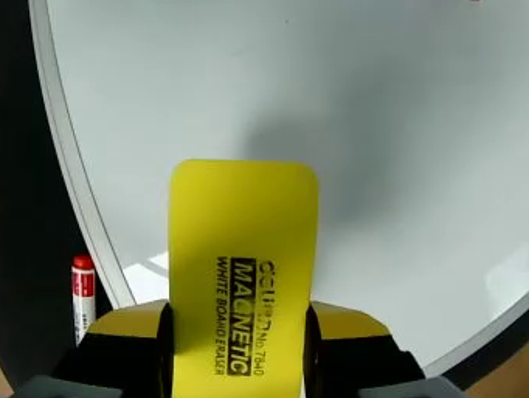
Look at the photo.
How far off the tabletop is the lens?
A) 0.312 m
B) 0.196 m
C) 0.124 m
B) 0.196 m
